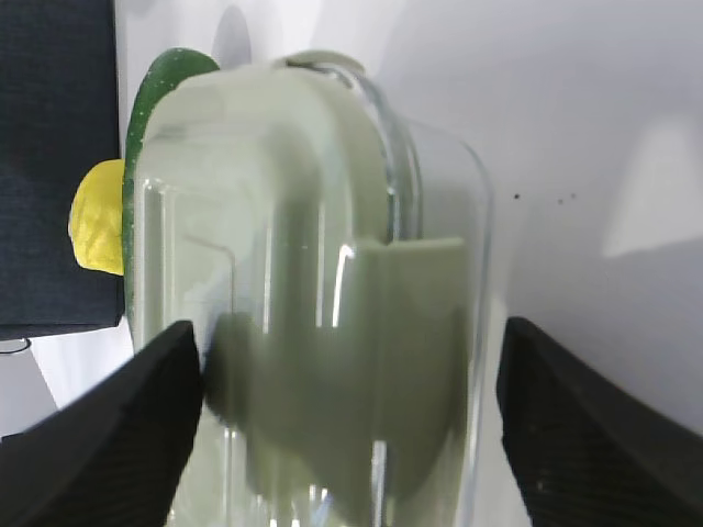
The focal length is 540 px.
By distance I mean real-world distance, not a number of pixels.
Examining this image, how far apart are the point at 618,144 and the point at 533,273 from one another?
0.104 feet

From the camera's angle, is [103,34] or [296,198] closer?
[296,198]

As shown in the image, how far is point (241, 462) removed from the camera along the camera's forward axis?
10.5 centimetres

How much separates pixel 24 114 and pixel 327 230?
0.297 meters

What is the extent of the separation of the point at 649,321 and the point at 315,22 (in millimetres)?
126

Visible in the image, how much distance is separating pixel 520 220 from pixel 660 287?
0.031 metres

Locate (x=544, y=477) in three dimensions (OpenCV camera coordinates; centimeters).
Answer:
(3.5, 4.3, 10.0)

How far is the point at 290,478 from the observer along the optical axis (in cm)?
9.5

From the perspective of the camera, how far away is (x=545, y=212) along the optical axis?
0.376ft

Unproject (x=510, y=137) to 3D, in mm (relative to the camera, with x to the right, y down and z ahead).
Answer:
(35, -23, 119)

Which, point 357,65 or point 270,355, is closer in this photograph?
point 270,355

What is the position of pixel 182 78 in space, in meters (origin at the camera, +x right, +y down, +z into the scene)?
(-0.065, -0.063, 0.207)

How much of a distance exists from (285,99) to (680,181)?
0.071m

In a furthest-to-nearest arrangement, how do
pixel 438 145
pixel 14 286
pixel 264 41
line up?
pixel 14 286, pixel 264 41, pixel 438 145

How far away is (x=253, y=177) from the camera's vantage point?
95 mm

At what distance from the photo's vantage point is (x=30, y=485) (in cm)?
6.4

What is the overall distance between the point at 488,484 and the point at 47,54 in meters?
0.327

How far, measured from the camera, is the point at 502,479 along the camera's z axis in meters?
0.129

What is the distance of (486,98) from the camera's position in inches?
4.85

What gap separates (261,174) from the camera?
0.092 m

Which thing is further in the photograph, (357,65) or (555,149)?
(357,65)

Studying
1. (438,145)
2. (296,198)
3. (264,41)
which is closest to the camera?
(296,198)

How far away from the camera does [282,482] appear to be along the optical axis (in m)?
0.096
